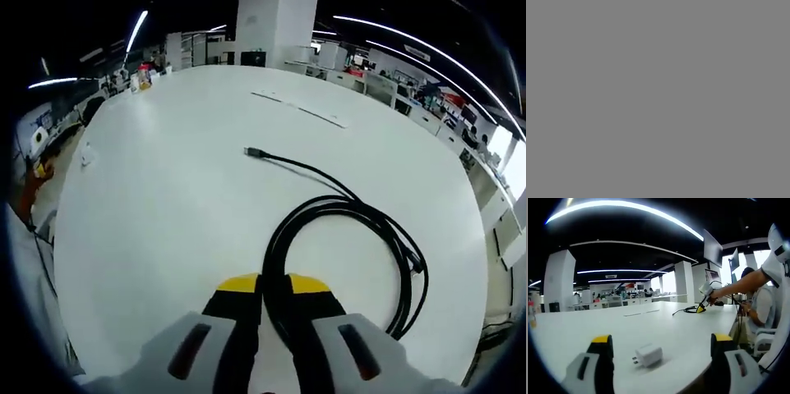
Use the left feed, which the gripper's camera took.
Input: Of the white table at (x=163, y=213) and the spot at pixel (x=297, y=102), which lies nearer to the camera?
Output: the white table at (x=163, y=213)
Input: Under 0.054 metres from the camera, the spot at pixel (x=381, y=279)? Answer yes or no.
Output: no
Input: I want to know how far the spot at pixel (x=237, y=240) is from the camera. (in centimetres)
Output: 14.5 centimetres
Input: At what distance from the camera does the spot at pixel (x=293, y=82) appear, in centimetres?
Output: 61.1 centimetres
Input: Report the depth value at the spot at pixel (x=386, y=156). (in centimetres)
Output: 27.1 centimetres
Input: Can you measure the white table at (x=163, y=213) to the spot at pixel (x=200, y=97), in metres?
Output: 0.414 metres
